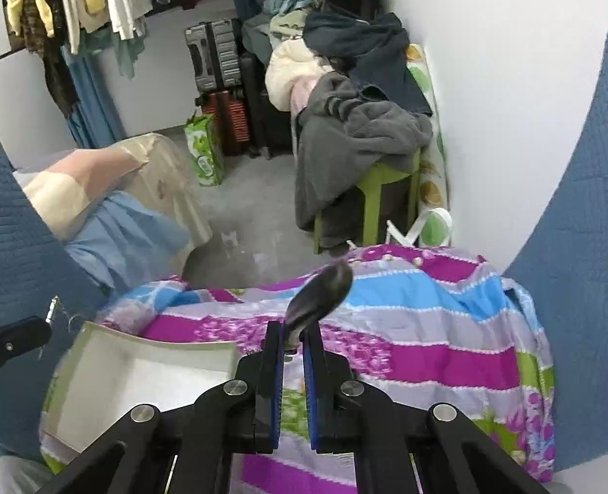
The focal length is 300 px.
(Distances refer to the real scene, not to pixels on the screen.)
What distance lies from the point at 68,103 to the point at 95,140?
3.150 ft

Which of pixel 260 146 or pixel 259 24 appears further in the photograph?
pixel 260 146

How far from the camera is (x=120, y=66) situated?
1270 mm

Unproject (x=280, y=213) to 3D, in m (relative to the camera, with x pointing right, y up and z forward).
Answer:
(-0.102, 0.151, 1.326)

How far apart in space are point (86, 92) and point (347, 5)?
201.4 centimetres

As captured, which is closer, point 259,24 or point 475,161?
point 475,161

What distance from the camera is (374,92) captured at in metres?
0.750

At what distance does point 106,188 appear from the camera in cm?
51.5

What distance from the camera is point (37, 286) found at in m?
0.322

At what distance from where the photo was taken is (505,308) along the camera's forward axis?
368 millimetres

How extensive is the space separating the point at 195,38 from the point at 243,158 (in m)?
0.782

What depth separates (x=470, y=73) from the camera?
559mm

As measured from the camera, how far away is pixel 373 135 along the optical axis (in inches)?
26.19

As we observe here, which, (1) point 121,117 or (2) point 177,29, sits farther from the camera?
(1) point 121,117

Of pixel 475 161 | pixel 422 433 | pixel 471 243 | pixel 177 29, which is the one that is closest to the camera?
pixel 422 433

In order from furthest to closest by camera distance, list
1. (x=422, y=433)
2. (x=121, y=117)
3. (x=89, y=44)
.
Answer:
(x=121, y=117), (x=89, y=44), (x=422, y=433)

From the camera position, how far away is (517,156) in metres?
0.447

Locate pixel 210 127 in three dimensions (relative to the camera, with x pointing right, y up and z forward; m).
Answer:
(-0.467, 0.607, 1.376)

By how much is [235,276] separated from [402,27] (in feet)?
3.777

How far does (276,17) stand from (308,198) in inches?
38.68

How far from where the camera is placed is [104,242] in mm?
503

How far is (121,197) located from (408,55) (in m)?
0.974

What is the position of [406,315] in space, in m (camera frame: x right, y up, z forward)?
(0.155, -0.103, 0.426)
